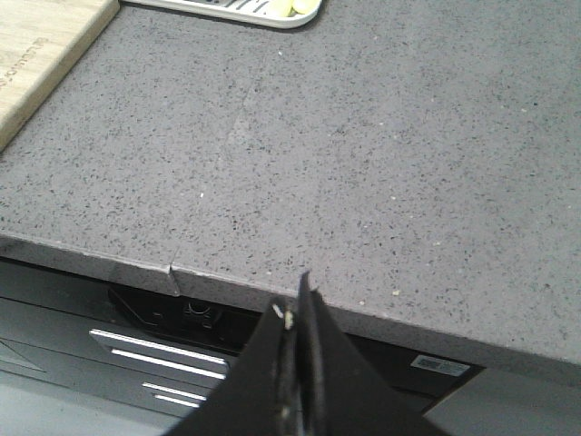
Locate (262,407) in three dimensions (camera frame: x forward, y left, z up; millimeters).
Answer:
(68, 4, -30)

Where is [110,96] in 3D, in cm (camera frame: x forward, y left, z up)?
(36.7, 14.5, 9.0)

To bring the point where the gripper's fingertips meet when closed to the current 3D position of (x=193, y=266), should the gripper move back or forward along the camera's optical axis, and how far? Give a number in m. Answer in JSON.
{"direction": "forward", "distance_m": 0.164}

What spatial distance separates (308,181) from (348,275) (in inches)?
3.05

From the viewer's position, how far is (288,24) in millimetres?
412

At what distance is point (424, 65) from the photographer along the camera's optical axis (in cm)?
39.9

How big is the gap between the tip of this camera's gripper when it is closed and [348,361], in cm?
3.6

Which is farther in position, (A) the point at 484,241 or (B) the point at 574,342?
(A) the point at 484,241

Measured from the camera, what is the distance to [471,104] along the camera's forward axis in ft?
1.218

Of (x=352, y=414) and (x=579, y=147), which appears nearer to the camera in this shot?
(x=352, y=414)

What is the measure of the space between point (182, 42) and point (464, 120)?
25.6 cm

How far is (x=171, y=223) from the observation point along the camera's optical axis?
0.978 ft

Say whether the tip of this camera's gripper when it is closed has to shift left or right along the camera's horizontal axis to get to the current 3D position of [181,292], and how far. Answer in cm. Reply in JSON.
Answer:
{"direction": "left", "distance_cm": 7.5}

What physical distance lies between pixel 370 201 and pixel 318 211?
0.038 meters

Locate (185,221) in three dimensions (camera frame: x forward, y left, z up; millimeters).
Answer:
(299, 68, -9)

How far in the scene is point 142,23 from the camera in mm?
426

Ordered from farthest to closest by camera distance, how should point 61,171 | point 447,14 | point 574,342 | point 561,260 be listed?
point 447,14 > point 61,171 > point 561,260 > point 574,342

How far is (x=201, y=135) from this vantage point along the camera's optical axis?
1.127 feet

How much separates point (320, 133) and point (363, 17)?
0.165 m

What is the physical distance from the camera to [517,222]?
305 millimetres

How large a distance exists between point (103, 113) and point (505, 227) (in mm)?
309

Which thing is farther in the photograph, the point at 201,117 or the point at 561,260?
the point at 201,117

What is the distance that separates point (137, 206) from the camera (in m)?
0.305

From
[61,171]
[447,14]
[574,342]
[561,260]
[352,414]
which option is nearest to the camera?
[352,414]

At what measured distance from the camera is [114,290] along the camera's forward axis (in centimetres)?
34.8

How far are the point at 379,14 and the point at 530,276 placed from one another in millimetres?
290

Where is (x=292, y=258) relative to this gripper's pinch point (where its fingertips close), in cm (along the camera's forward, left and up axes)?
(16.8, 0.0, -0.1)
